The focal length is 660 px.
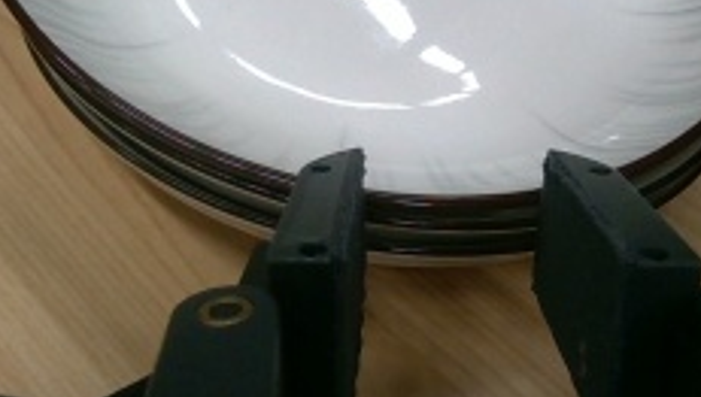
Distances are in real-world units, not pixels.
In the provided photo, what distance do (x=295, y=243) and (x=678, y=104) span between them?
0.11m

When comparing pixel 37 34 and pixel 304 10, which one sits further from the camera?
pixel 304 10

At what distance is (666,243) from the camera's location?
7.3cm

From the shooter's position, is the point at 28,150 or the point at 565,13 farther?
the point at 565,13

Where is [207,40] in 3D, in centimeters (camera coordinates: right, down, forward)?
(-3.7, -4.1, 17.3)

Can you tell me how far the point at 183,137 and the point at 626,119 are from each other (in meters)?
0.11

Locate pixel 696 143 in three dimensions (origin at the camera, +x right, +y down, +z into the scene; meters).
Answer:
(0.069, -0.011, 0.126)

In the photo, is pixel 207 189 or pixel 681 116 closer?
pixel 207 189

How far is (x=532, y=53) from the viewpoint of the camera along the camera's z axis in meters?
0.18

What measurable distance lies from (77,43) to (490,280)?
103mm

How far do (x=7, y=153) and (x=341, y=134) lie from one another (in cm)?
7.7

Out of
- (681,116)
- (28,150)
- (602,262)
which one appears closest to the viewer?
(602,262)

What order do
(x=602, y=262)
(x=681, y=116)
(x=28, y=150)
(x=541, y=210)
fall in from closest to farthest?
(x=602, y=262), (x=541, y=210), (x=681, y=116), (x=28, y=150)

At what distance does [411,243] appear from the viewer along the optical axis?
0.11m

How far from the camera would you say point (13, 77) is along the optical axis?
0.17 m

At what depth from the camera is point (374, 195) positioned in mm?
104

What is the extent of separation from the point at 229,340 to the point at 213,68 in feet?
0.38

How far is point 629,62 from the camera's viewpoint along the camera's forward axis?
17.1 cm

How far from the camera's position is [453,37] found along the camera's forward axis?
18.3 cm

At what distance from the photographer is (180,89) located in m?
0.15

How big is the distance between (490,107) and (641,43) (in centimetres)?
4.6

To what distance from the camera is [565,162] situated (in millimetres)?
96

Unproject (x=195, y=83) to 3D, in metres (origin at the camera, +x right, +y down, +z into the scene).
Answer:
(-0.037, -0.028, 0.162)
